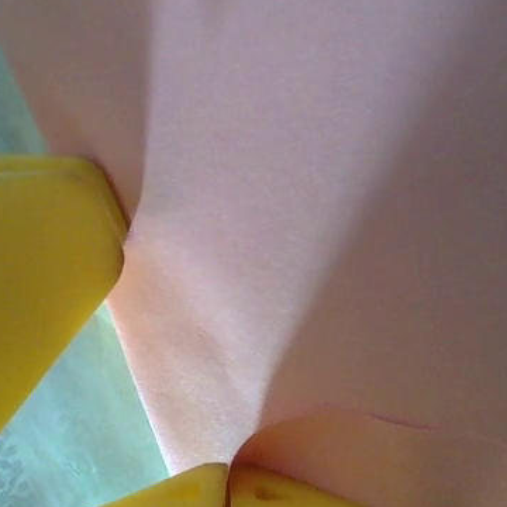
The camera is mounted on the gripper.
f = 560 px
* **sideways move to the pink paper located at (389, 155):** 1.4 centimeters to the right
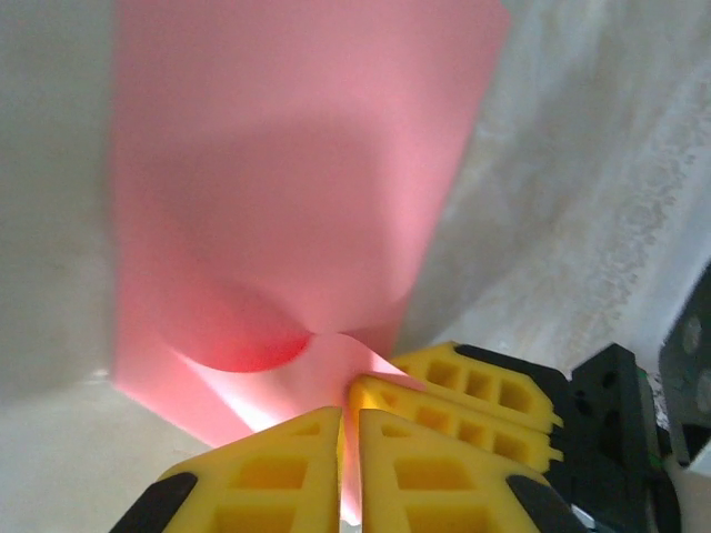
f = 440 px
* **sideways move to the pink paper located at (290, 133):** 1.4 centimeters to the left
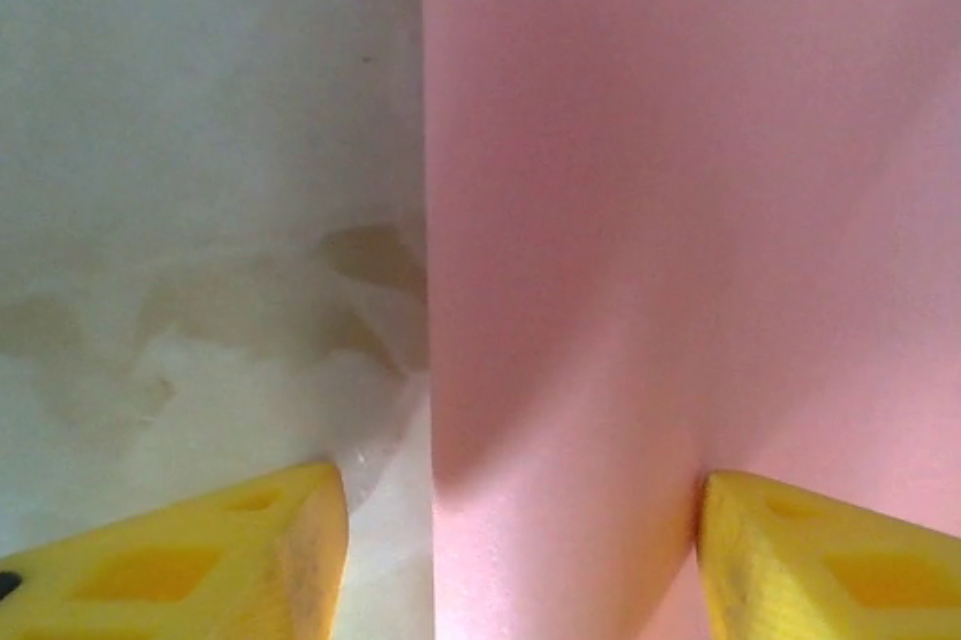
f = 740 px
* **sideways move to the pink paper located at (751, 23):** 2.7 centimeters to the right
